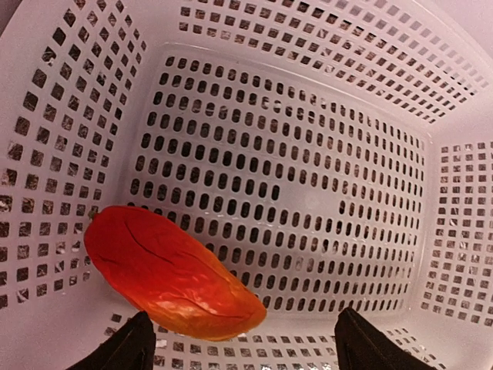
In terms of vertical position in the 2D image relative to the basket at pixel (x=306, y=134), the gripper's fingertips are further down.
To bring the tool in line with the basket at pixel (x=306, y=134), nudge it right.
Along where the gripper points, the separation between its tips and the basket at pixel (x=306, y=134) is 5.4 in.
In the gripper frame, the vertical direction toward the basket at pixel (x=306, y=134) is up.
